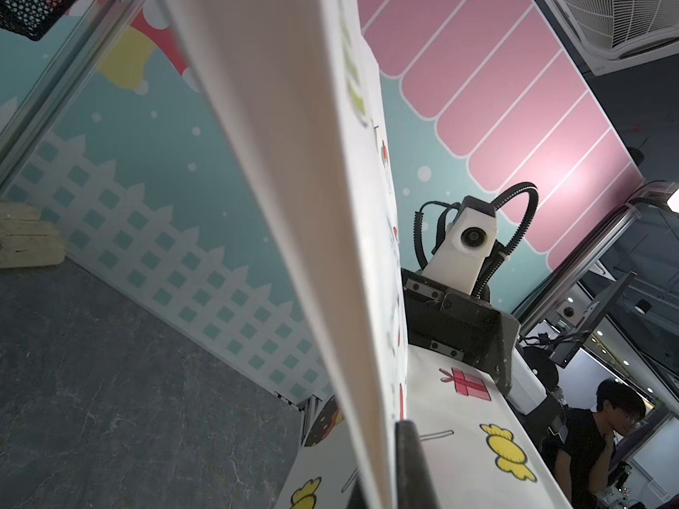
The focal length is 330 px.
Is the spot at pixel x=439, y=146 at a shallower depth than the spot at pixel x=191, y=476? Answer in JSON.
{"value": false}
Along the viewing direction, how far away is the spot at pixel x=476, y=187 in millimetres? Answer in JSON.
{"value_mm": 691}
What is the depth value of the spot at pixel x=462, y=297 in millimetres? Answer in JSON.
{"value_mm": 292}
So is the spot at pixel x=270, y=332 further from the camera than 400 mm, would you say? Answer in JSON.
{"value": true}
Guess how far the spot at pixel x=544, y=70 is from the lens. Answer in millimetres. Answer in JSON.
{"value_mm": 632}
Straight-line distance, the spot at pixel x=544, y=70 to the spot at pixel x=191, y=476 in millimetres? Answer in JSON.
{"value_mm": 915}
The spot at pixel x=313, y=506 is how far from the camera in millimetres? Answer in JSON.
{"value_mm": 107}
How far is the spot at pixel x=270, y=332 located from the spot at pixel x=476, y=187 in millimetres? Answer in JSON.
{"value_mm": 559}
